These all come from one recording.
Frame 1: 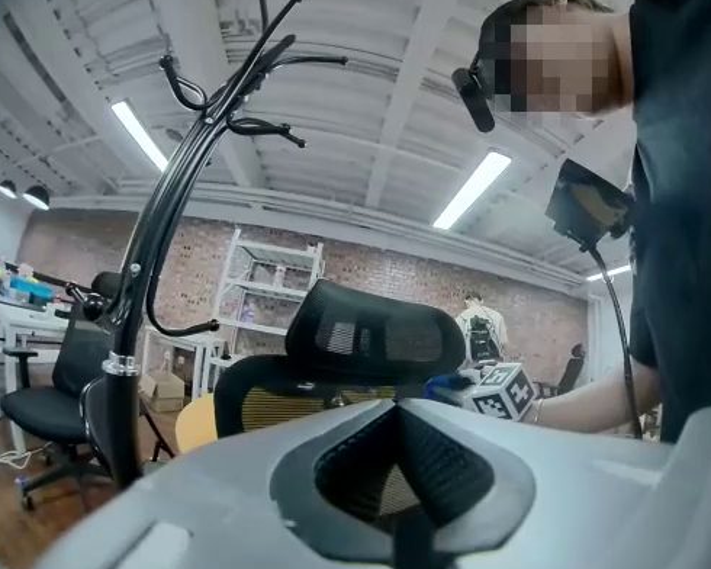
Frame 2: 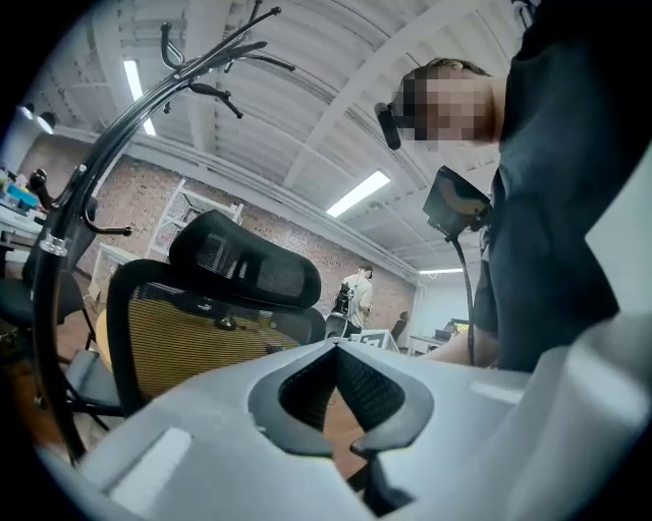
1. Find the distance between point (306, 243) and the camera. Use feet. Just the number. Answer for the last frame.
10.1
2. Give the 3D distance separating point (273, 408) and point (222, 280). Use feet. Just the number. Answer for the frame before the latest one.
7.7
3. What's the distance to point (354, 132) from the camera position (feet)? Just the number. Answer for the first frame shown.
6.5
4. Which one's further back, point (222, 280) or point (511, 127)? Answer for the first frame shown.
point (222, 280)
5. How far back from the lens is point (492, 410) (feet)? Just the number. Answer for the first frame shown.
0.9
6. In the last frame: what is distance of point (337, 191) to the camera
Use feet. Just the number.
8.5
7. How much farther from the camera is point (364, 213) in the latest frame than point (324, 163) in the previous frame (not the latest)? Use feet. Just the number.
1.7
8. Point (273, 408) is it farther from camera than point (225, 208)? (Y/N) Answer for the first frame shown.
N
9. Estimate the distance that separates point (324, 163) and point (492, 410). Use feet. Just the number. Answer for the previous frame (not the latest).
9.4
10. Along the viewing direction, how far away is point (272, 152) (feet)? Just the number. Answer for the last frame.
6.7
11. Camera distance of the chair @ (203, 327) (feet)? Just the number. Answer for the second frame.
0.8
